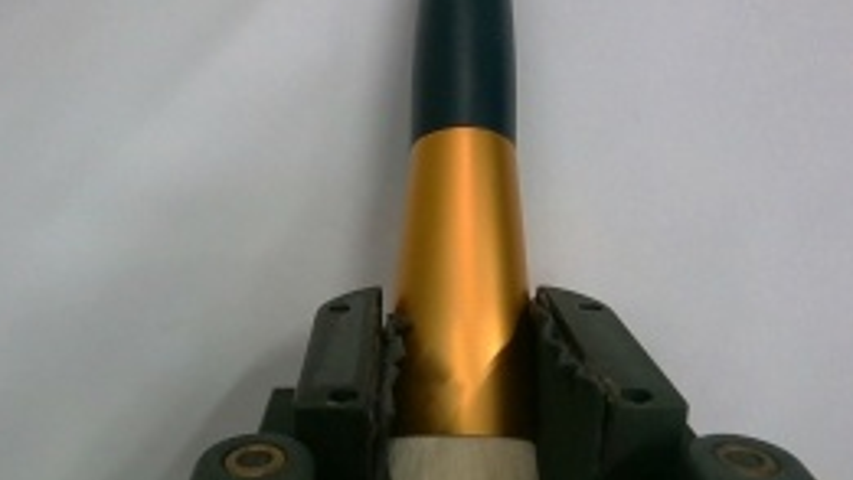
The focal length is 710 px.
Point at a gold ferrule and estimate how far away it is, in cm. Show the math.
Pixel: (462, 390)
Endpoints: (464, 128), (464, 432)
Apparent size = 432 - 128 = 304 px
True size ~ 4.2 cm
Depth = focal length * true size / apparent size = 710 * 4.2 / 304 = 9.8 cm
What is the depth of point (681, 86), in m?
0.131
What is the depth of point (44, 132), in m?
0.132
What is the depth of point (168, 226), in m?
0.127
